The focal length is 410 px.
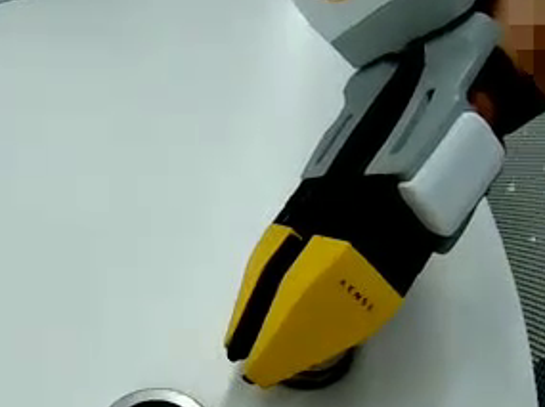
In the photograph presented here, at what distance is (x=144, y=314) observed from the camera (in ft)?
0.552

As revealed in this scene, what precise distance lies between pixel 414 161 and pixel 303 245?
50 millimetres

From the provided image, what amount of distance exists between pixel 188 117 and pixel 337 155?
0.198 m

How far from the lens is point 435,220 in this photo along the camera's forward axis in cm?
10.0

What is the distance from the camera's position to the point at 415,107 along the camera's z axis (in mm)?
115

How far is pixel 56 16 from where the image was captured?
635mm

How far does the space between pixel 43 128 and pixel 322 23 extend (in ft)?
0.806

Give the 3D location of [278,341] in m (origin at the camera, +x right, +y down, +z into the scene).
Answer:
(0.003, 0.037, 0.107)

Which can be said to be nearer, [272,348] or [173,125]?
[272,348]

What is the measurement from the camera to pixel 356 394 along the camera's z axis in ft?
0.505

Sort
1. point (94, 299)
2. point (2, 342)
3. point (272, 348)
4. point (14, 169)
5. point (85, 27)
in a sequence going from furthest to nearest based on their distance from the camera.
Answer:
point (85, 27) → point (14, 169) → point (94, 299) → point (2, 342) → point (272, 348)

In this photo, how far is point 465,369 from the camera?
169 mm

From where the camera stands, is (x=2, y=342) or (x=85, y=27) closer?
(x=2, y=342)

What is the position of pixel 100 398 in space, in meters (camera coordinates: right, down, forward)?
(-0.063, 0.076, 0.133)

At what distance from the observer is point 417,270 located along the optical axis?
0.352ft

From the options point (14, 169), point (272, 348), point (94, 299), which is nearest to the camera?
point (272, 348)

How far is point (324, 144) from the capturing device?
166 millimetres

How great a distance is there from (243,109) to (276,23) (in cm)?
33.6

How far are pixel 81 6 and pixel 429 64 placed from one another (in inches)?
31.62

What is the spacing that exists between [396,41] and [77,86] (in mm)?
326

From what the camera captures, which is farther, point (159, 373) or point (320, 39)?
point (320, 39)

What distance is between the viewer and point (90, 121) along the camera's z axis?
0.988 feet

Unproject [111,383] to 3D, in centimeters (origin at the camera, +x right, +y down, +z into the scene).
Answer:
(-6.1, 7.1, 13.9)
